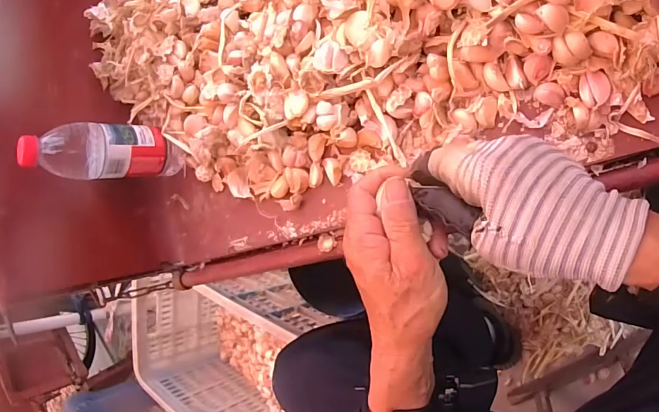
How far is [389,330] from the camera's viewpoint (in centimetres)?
25.7

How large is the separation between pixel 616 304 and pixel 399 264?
0.143m

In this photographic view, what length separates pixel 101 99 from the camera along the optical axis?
0.503m

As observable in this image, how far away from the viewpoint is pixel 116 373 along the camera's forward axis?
3.666 ft

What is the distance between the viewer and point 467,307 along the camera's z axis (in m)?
0.682

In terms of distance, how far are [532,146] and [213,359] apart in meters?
1.070

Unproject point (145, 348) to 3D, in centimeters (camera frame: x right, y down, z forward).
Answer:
(-46.1, 34.2, 95.6)

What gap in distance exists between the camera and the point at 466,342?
62.6 cm

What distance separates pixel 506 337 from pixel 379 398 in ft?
1.582

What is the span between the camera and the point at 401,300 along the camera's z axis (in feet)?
0.829

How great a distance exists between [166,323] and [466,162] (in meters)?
0.970

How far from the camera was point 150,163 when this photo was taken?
0.498 metres

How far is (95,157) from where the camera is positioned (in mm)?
443

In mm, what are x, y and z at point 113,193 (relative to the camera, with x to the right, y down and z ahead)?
(-271, -12, 492)

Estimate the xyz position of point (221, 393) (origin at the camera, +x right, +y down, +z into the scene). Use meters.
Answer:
(-0.284, 0.456, 0.983)

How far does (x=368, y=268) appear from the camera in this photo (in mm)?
261
